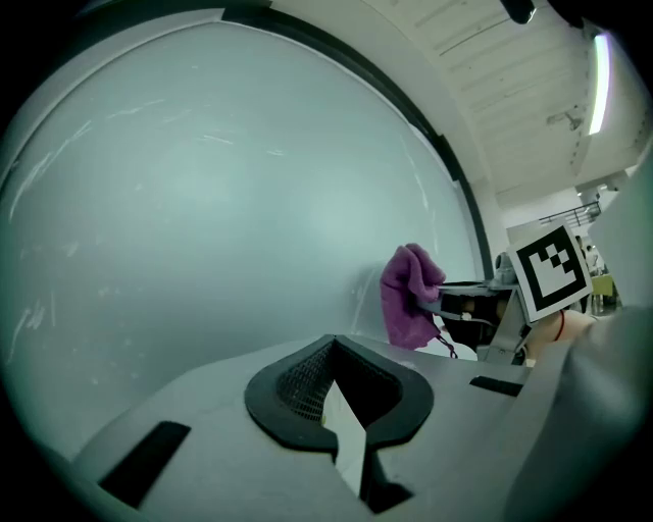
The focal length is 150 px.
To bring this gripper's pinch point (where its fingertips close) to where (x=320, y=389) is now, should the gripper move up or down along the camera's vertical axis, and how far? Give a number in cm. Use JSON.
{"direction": "down", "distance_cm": 3.2}

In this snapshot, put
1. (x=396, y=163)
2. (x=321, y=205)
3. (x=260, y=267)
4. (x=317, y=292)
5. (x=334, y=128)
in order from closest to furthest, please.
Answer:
(x=260, y=267) → (x=317, y=292) → (x=321, y=205) → (x=334, y=128) → (x=396, y=163)

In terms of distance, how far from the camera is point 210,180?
10.0 cm

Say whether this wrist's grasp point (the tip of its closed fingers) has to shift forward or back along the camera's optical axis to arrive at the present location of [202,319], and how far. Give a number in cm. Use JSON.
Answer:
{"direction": "back", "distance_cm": 2.7}

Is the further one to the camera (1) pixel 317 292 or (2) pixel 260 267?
(1) pixel 317 292

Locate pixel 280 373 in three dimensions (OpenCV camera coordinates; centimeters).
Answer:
(-2.2, 5.1, 5.8)

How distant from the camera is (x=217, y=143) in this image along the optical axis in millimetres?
105

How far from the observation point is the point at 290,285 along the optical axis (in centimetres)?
12.4

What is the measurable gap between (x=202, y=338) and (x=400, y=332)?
18.1 centimetres

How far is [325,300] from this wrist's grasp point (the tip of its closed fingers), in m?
0.036

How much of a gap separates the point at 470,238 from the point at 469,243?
0.122 feet

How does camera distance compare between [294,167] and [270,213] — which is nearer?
[270,213]

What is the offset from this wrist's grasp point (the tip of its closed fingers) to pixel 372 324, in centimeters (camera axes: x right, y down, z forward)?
(4.2, 2.1, 5.8)

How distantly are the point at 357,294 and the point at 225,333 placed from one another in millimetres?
127

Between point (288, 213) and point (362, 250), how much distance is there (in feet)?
0.312

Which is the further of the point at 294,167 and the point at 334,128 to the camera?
the point at 334,128

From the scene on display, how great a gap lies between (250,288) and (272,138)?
0.162 m

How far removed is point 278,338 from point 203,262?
7.9 centimetres

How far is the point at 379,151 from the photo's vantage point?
0.897ft

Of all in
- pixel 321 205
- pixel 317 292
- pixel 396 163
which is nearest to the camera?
pixel 317 292

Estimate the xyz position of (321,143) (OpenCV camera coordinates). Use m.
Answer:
(-0.010, -0.162, 0.182)

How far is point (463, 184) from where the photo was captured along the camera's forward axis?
0.870 metres

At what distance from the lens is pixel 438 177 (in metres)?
0.585

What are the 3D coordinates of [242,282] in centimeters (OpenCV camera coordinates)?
(-6.4, 1.6, 10.4)

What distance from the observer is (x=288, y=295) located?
0.122 m

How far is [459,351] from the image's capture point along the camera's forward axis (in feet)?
1.278

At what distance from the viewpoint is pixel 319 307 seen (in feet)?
0.444
